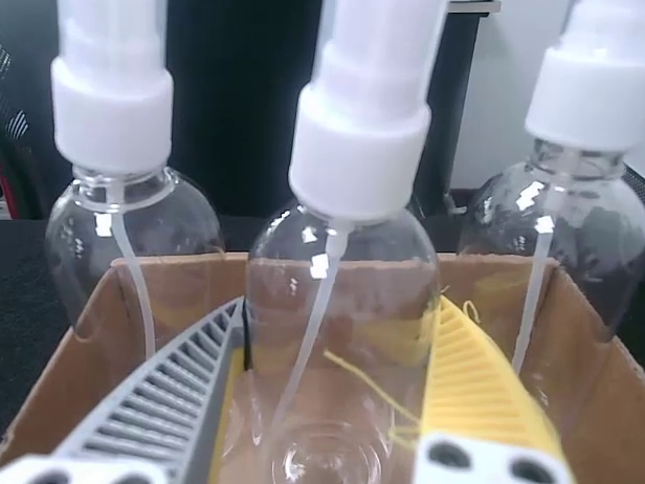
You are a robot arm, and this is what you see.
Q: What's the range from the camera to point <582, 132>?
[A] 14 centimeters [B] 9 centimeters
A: [B] 9 centimeters
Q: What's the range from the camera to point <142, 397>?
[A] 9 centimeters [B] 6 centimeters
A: [A] 9 centimeters
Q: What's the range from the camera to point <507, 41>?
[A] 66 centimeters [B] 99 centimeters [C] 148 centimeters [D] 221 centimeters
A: [C] 148 centimeters
